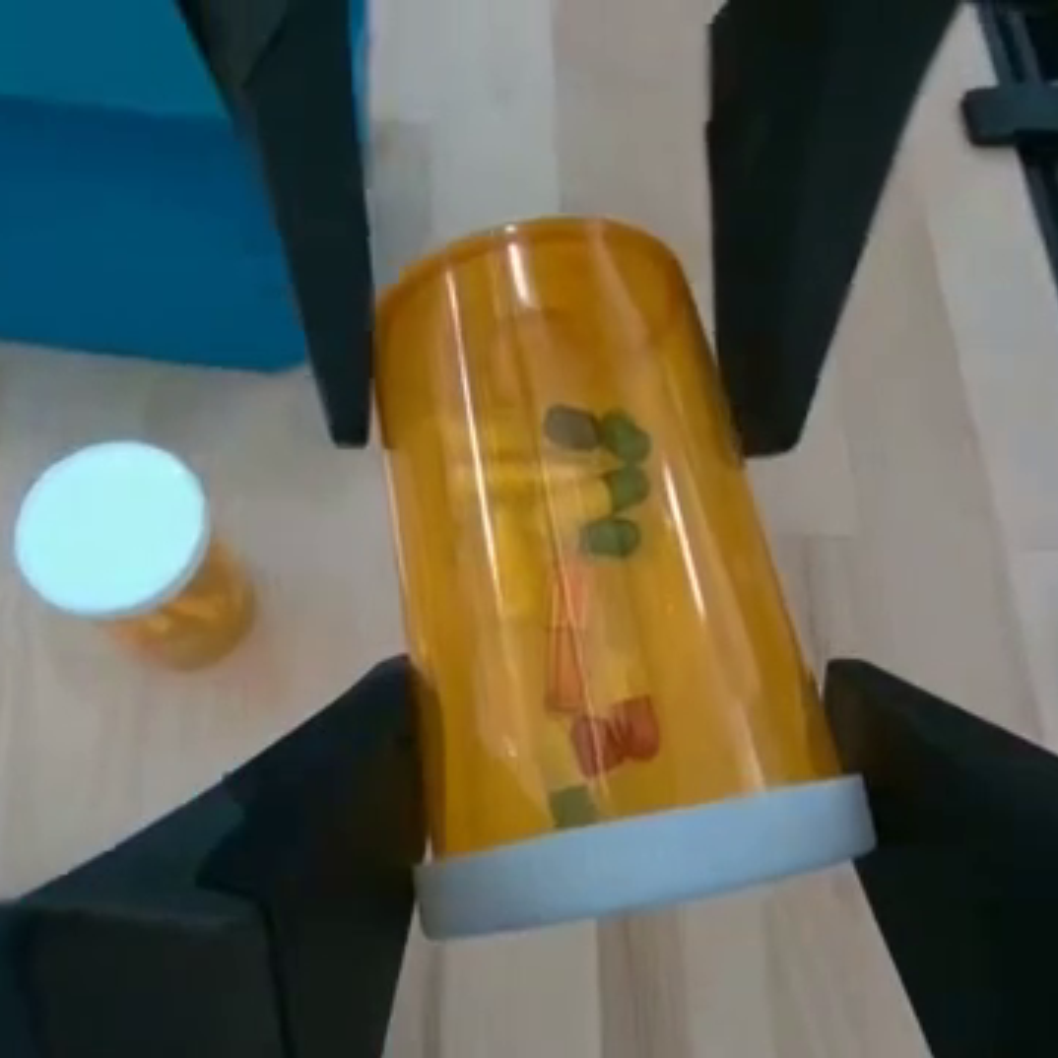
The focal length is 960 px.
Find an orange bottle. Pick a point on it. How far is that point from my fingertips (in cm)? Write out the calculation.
Where the fingertips would meet: at (637, 707), depth ≈ 11.0 cm
Orange bottle: at (601, 592), depth ≈ 8.7 cm
Forward = object depth − fingertip depth = 8.7 − 11.0 = -2.3 cm
Right of the fingertips ≈ -0.5 cm
Down from the fingertips ≈ -1.4 cm
Distance = √(forward² + right² + down²) = √((-2.3)² + (-0.5)² + (-1.4)²) = 2.7 cm
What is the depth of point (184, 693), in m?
0.28
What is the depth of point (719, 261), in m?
0.12
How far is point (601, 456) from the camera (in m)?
0.09
